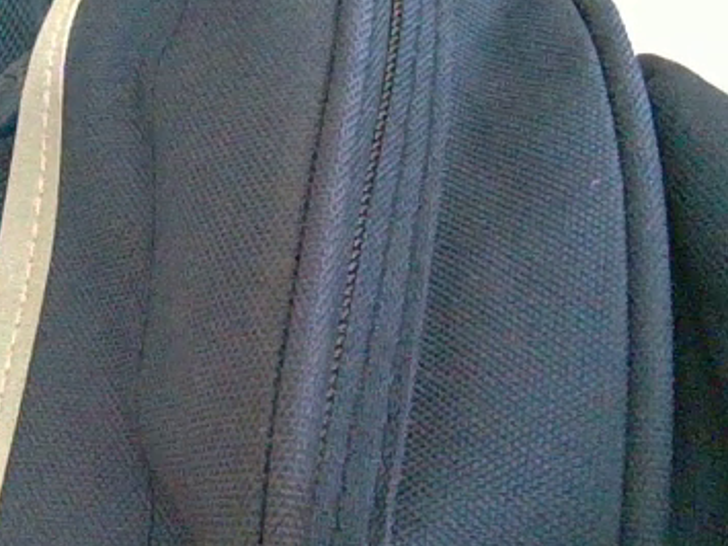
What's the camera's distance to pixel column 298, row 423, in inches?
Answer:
3.4 in.
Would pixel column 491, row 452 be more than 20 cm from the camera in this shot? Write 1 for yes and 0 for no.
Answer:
0
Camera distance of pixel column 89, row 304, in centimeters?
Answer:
12.1 cm.
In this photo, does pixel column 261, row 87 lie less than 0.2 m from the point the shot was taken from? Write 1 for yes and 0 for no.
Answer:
1
